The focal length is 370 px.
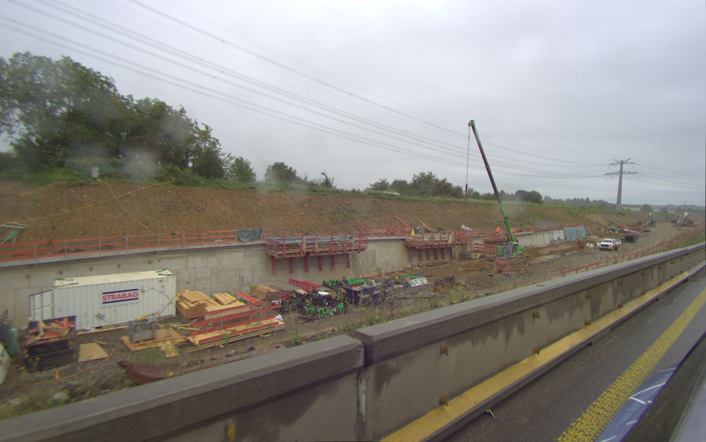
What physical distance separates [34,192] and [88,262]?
450 inches

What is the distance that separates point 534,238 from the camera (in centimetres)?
7394

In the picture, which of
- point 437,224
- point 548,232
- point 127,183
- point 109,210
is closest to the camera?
point 109,210

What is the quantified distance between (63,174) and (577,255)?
215 feet

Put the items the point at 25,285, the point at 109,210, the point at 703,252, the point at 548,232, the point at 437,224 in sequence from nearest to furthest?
1. the point at 703,252
2. the point at 25,285
3. the point at 109,210
4. the point at 437,224
5. the point at 548,232

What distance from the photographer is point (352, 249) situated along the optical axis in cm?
3908

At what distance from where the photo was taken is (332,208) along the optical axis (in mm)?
50081

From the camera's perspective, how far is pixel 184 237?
99.9 feet

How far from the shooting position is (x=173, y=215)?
3635 centimetres

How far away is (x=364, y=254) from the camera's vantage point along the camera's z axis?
4314cm

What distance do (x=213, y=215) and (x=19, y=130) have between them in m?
24.1

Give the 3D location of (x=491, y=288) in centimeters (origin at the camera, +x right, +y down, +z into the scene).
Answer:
(1246, 603, 3181)

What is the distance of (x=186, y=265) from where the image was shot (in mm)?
30779

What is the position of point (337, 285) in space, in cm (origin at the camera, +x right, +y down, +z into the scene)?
(-92, 575, 3189)

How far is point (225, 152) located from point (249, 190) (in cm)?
1656

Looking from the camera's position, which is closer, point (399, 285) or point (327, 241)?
point (399, 285)

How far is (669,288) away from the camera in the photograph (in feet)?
24.0

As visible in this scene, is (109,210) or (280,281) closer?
(280,281)

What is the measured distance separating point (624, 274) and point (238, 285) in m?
31.7

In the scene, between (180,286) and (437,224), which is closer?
(180,286)

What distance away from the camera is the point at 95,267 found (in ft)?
88.5

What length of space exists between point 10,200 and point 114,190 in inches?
303

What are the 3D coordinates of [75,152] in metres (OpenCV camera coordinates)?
(-32.99, -7.49, 44.19)
